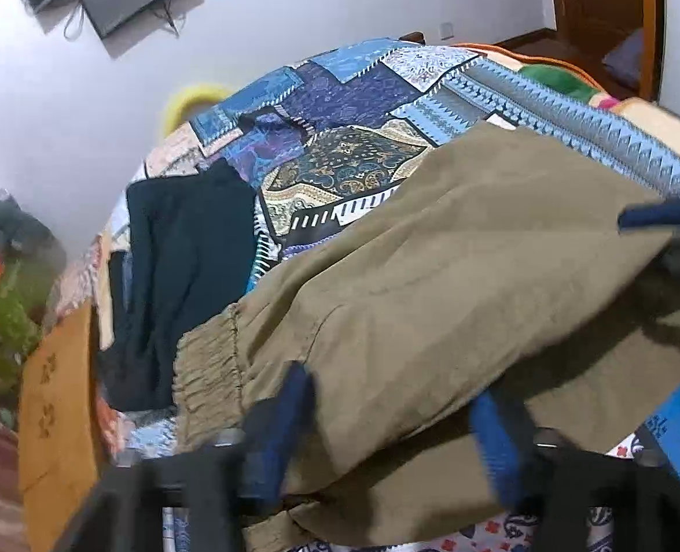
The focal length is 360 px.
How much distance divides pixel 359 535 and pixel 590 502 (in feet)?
0.32

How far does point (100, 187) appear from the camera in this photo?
123.5 centimetres

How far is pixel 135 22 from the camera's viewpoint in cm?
90.9

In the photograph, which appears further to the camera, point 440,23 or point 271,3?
point 440,23

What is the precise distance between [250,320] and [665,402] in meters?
0.22

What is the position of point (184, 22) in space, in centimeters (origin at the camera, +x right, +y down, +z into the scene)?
(-62.8, -95.1, 100.3)

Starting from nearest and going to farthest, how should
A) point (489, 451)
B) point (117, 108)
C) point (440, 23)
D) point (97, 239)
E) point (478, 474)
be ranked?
point (489, 451) < point (478, 474) < point (97, 239) < point (117, 108) < point (440, 23)

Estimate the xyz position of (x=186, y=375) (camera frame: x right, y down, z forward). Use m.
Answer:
(-0.093, 0.059, 0.194)

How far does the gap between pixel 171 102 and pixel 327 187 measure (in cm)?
122.3

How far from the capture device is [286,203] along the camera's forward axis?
38.1 cm

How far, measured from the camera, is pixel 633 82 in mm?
987

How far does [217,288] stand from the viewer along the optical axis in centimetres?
37.9

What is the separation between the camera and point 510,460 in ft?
0.22

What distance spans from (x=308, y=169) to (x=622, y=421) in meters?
0.37

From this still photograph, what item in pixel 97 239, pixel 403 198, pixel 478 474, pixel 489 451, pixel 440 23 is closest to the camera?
pixel 489 451

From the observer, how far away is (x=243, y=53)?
1.19 m

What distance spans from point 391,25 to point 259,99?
3.657ft

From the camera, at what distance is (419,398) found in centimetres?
9.9

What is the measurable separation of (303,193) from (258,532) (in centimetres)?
30.6

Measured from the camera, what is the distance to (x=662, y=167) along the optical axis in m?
0.21

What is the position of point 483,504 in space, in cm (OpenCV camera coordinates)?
(4.8, 8.1, 9.9)

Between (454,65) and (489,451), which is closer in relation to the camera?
(489,451)

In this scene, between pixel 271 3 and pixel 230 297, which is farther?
pixel 271 3
